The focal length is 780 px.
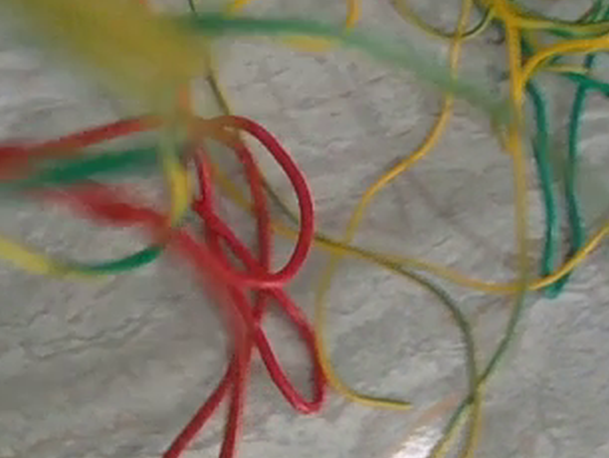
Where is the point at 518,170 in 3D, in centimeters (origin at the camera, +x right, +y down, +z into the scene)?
(6.5, -1.8, 23.4)

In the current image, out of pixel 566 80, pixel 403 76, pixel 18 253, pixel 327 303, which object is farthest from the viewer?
pixel 566 80

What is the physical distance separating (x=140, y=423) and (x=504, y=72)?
147 millimetres

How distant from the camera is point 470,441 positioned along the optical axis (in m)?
0.213

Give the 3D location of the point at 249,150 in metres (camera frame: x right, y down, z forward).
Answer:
(-0.013, -0.020, 0.201)

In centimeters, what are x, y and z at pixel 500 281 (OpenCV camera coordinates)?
(5.8, 1.5, 22.5)

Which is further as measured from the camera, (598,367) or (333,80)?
(598,367)

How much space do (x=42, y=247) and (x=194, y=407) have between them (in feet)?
0.164

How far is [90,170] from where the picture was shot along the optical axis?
186mm

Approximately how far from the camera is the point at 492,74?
0.235m

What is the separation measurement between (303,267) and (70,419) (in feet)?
0.217

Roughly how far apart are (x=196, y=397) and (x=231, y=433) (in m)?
0.012

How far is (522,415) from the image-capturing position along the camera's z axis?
22.1 cm

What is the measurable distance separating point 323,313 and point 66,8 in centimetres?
9.6

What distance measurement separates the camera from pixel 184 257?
0.625ft

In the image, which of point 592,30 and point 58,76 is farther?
point 592,30

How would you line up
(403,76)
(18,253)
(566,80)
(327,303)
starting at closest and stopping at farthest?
(18,253), (327,303), (403,76), (566,80)

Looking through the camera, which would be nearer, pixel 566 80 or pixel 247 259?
pixel 247 259

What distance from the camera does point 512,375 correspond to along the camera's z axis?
22.2 centimetres

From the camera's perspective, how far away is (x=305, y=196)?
0.205 metres

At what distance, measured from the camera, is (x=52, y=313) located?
0.177 m

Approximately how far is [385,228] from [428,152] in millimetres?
27

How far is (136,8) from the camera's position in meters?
0.196
